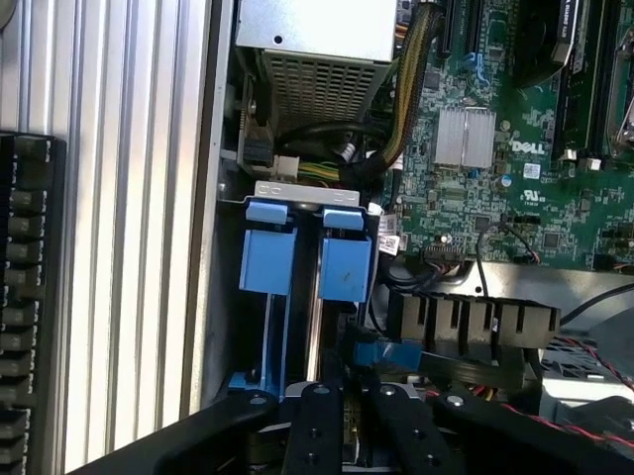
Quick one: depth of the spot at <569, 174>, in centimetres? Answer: 30.4 cm
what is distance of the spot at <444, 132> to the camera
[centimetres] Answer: 29.6 cm
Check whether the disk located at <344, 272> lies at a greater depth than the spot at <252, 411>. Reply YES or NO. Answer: YES
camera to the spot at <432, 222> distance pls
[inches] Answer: 12.1 in
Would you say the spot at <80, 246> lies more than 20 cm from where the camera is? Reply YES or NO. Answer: YES
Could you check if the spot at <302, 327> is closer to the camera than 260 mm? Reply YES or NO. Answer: YES
